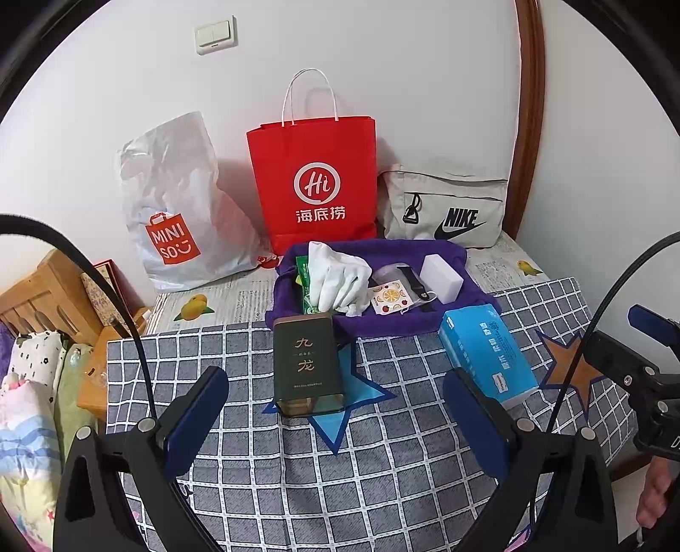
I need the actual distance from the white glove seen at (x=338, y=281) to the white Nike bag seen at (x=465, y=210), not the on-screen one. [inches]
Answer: 13.7 in
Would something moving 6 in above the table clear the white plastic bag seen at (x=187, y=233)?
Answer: no
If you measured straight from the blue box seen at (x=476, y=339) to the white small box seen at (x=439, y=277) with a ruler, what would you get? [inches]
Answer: 5.8 in
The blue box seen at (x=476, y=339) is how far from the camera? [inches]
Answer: 12.1 in
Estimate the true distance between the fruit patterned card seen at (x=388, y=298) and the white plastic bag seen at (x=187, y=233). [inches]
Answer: 14.1 in
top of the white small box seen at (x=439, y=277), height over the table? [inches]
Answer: 2.2 in
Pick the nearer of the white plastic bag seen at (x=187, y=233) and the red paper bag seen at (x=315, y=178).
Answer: the white plastic bag
